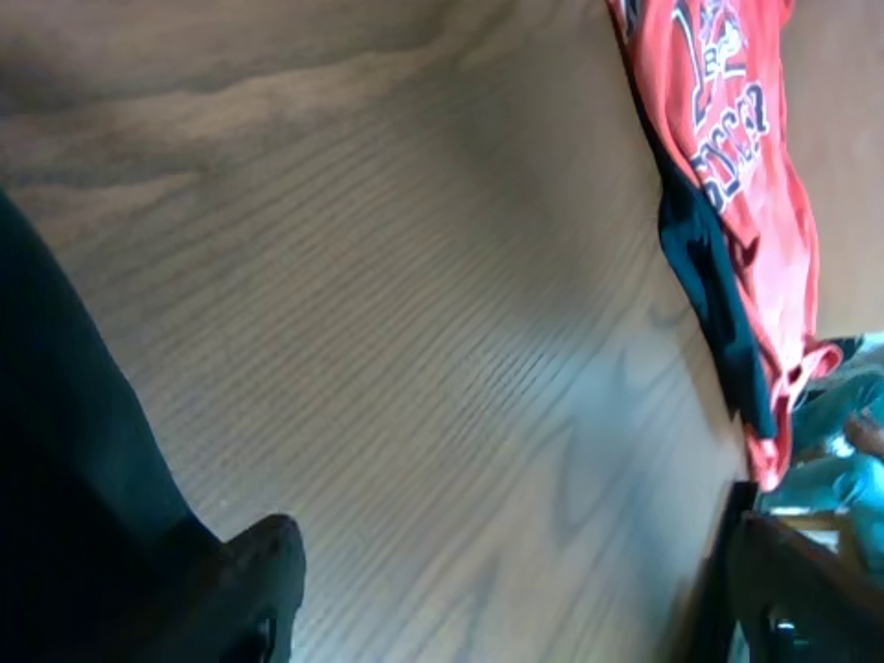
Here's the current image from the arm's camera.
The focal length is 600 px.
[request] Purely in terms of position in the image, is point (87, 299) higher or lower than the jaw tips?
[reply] higher
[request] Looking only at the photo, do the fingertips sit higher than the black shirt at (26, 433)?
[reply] no
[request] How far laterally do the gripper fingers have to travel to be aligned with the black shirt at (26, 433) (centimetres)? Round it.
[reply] left 10cm
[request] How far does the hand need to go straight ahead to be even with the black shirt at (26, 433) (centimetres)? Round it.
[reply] 3cm
